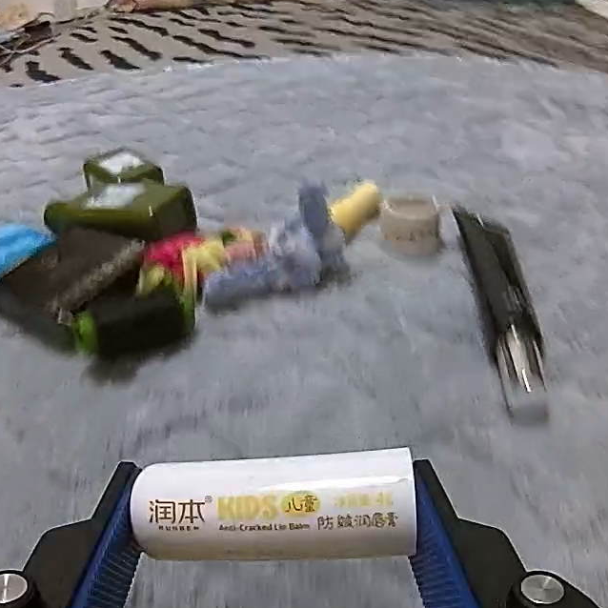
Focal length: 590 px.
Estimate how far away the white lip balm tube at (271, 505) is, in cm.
11.0
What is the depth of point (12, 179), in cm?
46.9
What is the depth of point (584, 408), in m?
0.211
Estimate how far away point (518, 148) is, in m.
0.427
